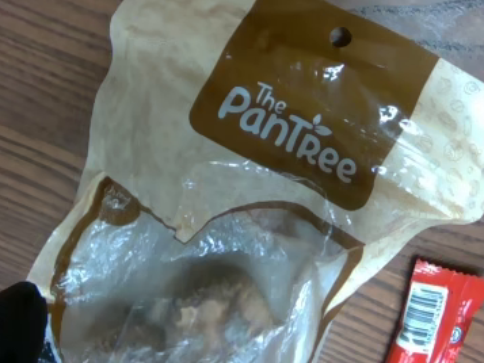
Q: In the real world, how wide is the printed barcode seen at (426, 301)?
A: 1.5cm
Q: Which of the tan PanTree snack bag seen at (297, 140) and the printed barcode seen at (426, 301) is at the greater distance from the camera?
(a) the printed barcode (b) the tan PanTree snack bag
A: a
